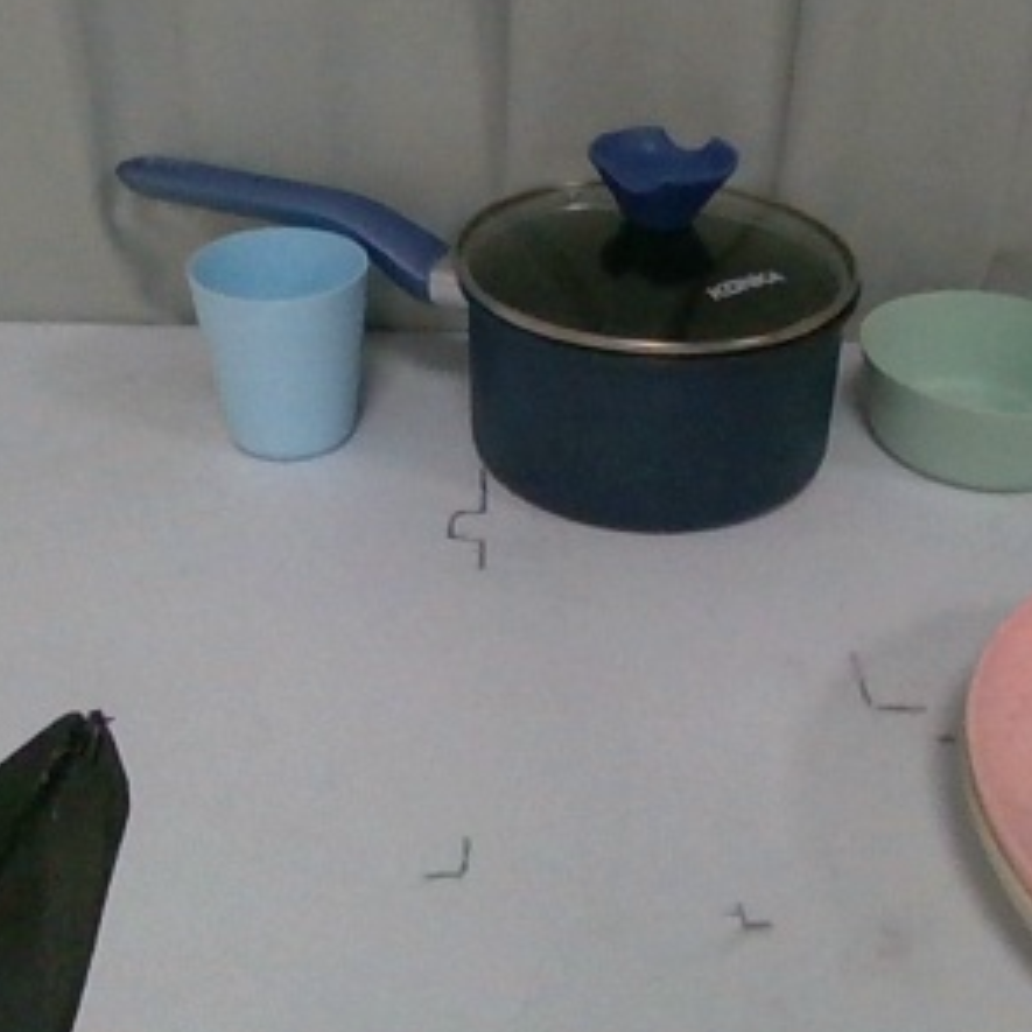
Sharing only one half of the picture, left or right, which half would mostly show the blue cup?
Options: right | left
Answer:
left
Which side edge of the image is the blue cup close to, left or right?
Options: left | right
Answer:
left
